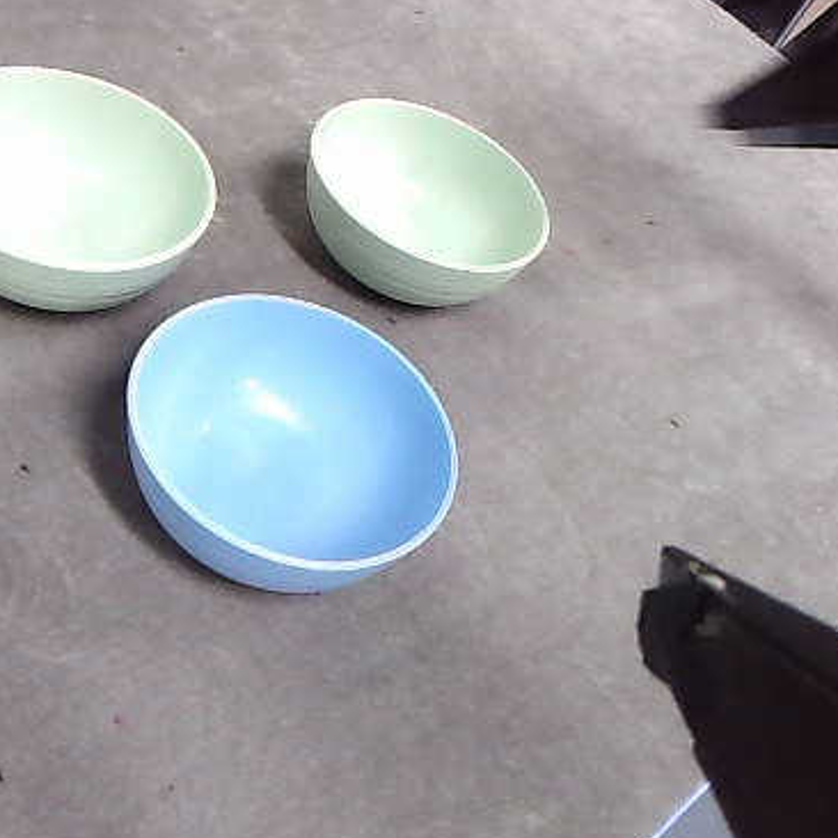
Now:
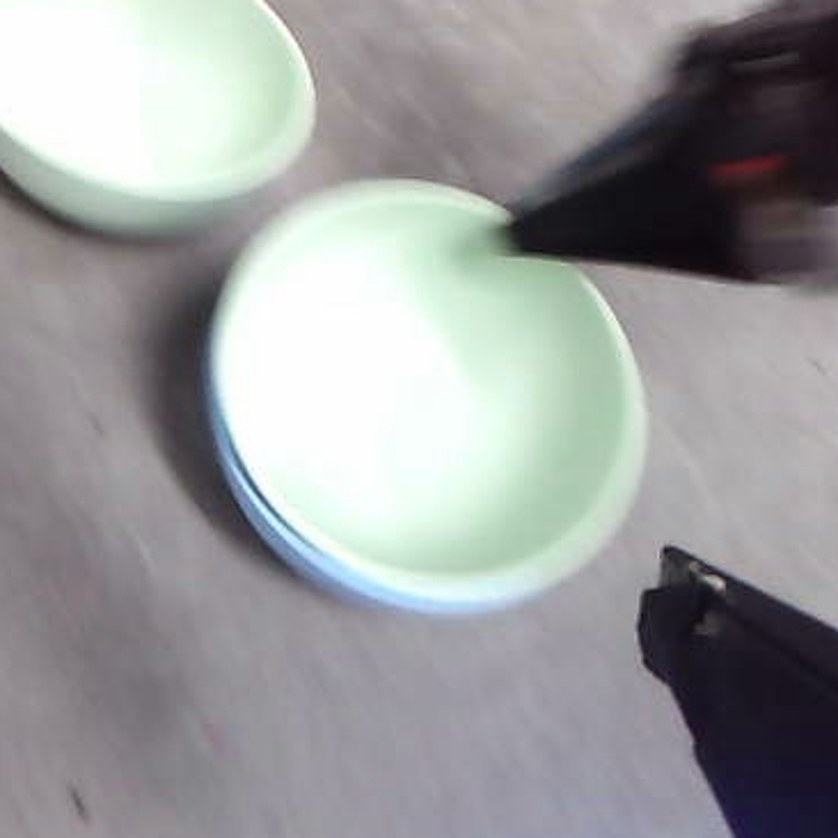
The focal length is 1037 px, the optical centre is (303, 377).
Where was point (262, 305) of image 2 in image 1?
[166, 361]
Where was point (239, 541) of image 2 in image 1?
[149, 553]
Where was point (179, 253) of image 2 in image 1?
[103, 323]
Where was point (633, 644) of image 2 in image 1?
[501, 651]
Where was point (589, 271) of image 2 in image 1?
[469, 343]
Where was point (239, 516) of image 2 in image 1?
[149, 542]
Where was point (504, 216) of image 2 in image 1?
moved
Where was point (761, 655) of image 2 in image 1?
on the gripper
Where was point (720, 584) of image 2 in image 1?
on the gripper
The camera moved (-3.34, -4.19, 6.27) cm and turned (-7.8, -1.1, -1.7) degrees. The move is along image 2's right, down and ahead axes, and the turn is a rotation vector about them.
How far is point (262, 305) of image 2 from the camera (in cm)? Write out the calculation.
Match in image 1: (166, 361)
Lens distortion: small
With the camera's turn undone = (166, 361) rotated by (7.8, 1.1, 1.7) degrees = (187, 215)
Shift in y = 215 − 305 = -90 px
Pixels from centre = 215 − 377 = -162 px
Depth = (focal length × move down − pixels from centre × move ahead) / shift = (1037 × (-4.19) − (-162) × 6.27) / (-90) = (-4345.03 − (-1015.74)) / (-90) = -3329.29 / (-90) = 37.0 cm
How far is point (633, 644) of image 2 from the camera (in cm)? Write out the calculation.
Match in image 1: (501, 651)
Lens distortion: small
With the camera's turn undone = (501, 651) rotated by (7.8, 1.1, 1.7) degrees = (510, 511)
Shift in y = 511 − 644 = -133 px
Pixels from centre = 511 − 377 = 134 px
Depth = (focal length × move down − pixels from centre × move ahead) / shift = (1037 × (-4.19) − 134 × 6.27) / (-133) = (-4345.03 − 840.18) / (-133) = -5185.21 / (-133) = 39.0 cm
